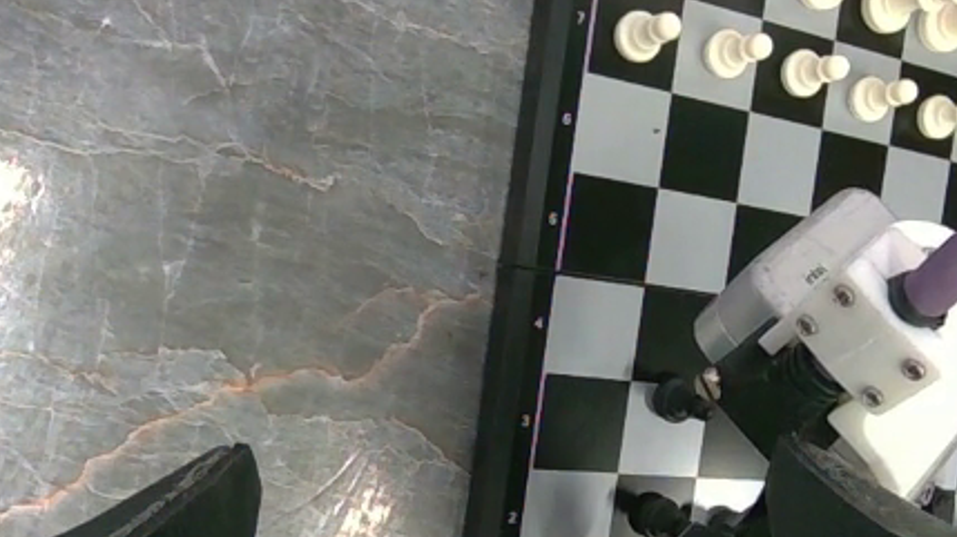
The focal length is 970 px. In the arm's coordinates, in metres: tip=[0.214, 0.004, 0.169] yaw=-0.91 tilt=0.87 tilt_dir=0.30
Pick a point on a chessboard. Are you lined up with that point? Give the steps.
Chessboard: at (677, 159)
Where the gripper would land if lowered vertically: (311, 367)
Offset right in the image ≈ 0.118 m
Offset up in the image ≈ 0.068 m
Image right, in the arm's axes = (cos(yaw), sin(yaw)) = (cos(-0.91), sin(-0.91)) = (0.614, -0.790)
Image up, in the arm's axes = (-sin(yaw), cos(yaw)) = (0.790, 0.614)
Move = offset right × image right + offset up × image up = 0.118 × (0.614, -0.790) + 0.068 × (0.790, 0.614) = (0.126, -0.051) m
Target = tip + move = (0.214, 0.004) + (0.126, -0.051) = (0.340, -0.047) m
Length of the move = √(0.126² + (-0.051)²) = 0.136 m
Lined up (within 0.02 m)? 0.136 ≥ 0.02, so no
